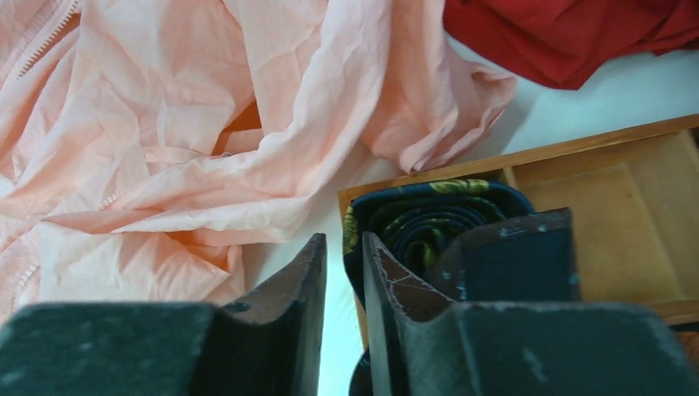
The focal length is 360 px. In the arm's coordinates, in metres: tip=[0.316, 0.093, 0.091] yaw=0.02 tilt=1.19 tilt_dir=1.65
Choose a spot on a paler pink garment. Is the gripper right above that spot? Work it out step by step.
Paler pink garment: at (132, 74)
Where the gripper would land: (347, 243)
Offset right in the picture ≈ -0.160 m
Offset up in the picture ≈ 0.131 m
Picture right, in the arm's axes = (cos(yaw), sin(yaw)) = (cos(0.02), sin(0.02)) = (1.000, 0.020)
Picture up, in the arm's axes = (-sin(yaw), cos(yaw)) = (-0.020, 1.000)
Move = offset right · picture right + offset up · picture up = -0.160 · (1.000, 0.020) + 0.131 · (-0.020, 1.000) = (-0.163, 0.128) m
Target = tip + move = (0.316, 0.093) + (-0.163, 0.128) = (0.153, 0.221) m
Length of the move = √((-0.163)² + 0.128²) = 0.207 m
Lined up (within 0.02 m)? 0.207 ≥ 0.02, so no
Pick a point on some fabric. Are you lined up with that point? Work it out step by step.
Fabric: at (549, 39)
Where the gripper would land: (347, 243)
Offset right in the picture ≈ 0.107 m
Offset up in the picture ≈ 0.110 m
Picture right, in the arm's axes = (cos(yaw), sin(yaw)) = (cos(0.02), sin(0.02)) = (1.000, 0.020)
Picture up, in the arm's axes = (-sin(yaw), cos(yaw)) = (-0.020, 1.000)
Move = offset right · picture right + offset up · picture up = 0.107 · (1.000, 0.020) + 0.110 · (-0.020, 1.000) = (0.105, 0.112) m
Target = tip + move = (0.316, 0.093) + (0.105, 0.112) = (0.421, 0.205) m
Length of the move = √(0.105² + 0.112²) = 0.154 m
Lined up (within 0.02 m)? 0.154 ≥ 0.02, so no
